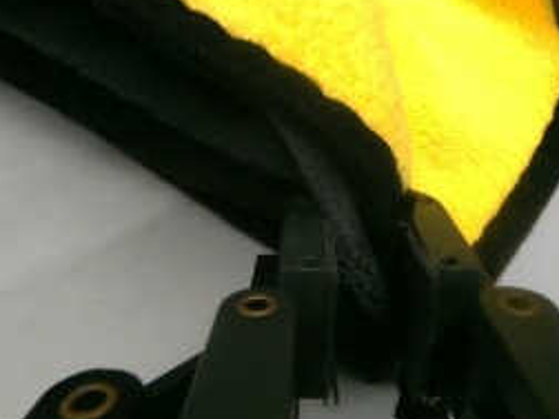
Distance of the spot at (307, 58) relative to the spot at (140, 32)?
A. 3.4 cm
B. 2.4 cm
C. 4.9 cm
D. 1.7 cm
A

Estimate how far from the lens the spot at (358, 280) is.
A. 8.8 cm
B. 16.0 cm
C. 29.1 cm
A

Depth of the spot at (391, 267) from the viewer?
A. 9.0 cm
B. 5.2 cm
A

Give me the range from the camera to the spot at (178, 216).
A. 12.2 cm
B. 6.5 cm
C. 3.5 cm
A

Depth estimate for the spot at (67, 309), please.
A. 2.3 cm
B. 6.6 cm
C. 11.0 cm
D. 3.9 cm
C

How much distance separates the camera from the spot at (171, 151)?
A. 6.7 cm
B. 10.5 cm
B

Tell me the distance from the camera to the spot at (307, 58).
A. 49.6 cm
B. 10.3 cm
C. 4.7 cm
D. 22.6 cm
B

